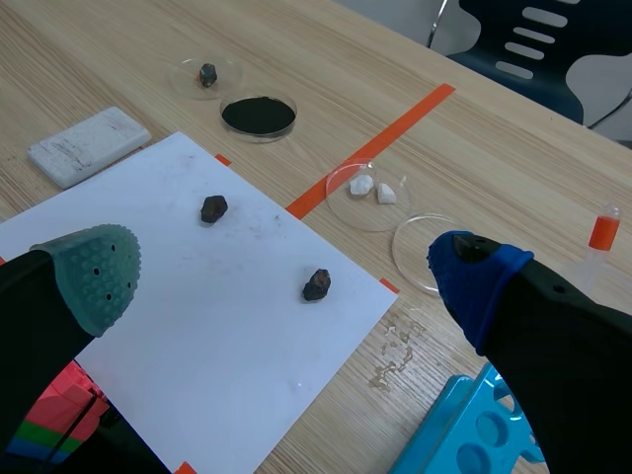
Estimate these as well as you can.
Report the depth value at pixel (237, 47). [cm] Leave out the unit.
53.6
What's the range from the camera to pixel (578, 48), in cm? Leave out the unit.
100.5
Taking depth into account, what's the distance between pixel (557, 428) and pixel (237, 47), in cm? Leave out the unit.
57.3
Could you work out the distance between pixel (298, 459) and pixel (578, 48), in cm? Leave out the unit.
120.2
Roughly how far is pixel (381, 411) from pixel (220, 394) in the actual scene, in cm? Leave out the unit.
11.9
